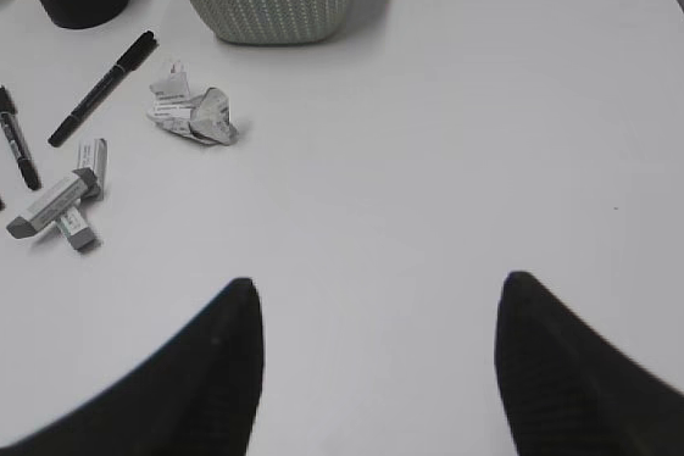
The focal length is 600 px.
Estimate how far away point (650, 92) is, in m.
0.471
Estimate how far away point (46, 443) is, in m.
0.067
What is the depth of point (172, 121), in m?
0.472
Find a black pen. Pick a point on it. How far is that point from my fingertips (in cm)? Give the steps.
Where the fingertips would meet: pixel (381, 321), depth ≈ 12.1 cm
Black pen: pixel (145, 44), depth ≈ 54.2 cm
Ahead = object depth − fingertip depth = 54.2 − 12.1 = 42.1 cm
Right of the fingertips ≈ -21.7 cm
Down from the fingertips ≈ -16.1 cm
Distance = √(ahead² + right² + down²) = √(42.1² + (-21.7)² + (-16.1)²) = 50.0 cm
